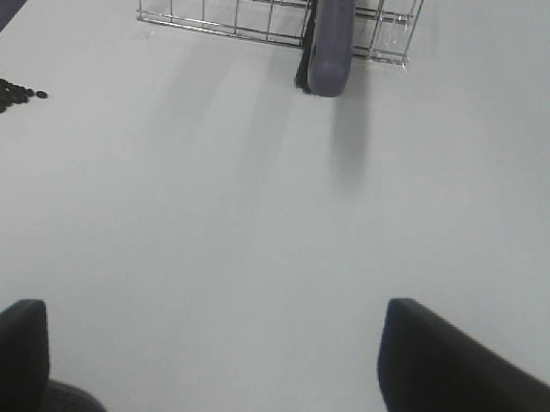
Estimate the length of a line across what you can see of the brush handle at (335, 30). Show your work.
Actual size ≈ 2.8 cm
Endpoints: (314, 29), (353, 32)
Size in the image = sqrt((353 - 314)^2 + (32 - 29)^2) = 39 px
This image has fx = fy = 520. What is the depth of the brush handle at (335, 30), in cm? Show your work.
Depth = focal length * actual size / size in the image = 520 * 2.8 / 39 = 37.3 cm
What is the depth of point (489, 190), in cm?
45.6
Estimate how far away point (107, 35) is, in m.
0.577
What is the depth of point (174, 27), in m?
0.592
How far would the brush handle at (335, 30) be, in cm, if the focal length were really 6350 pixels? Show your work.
Depth = focal length * actual size / size in the image = 6350 * 2.8 / 39 = 455.9 cm
